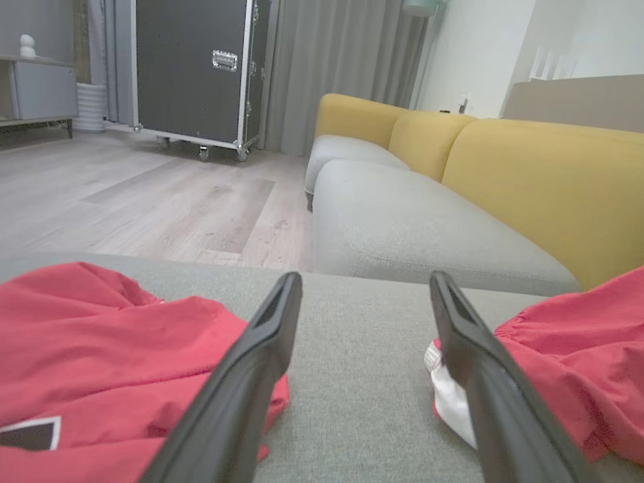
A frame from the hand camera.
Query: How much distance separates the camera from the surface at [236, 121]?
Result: 93.9 inches
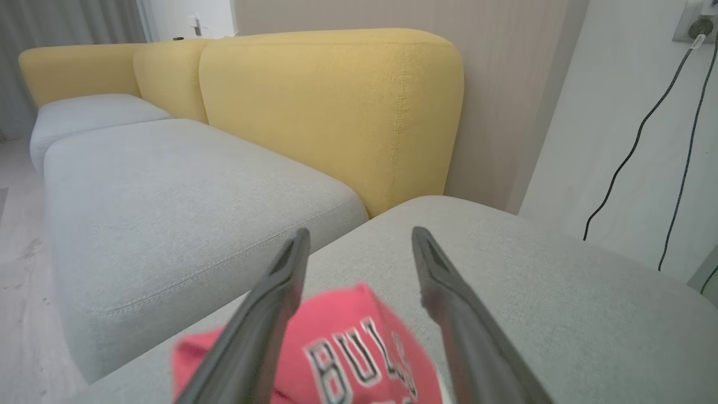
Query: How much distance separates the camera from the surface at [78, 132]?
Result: 39.7 inches
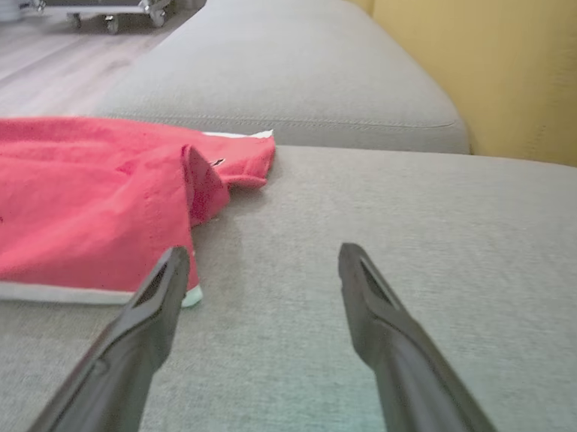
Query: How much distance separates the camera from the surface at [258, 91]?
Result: 20.6 inches
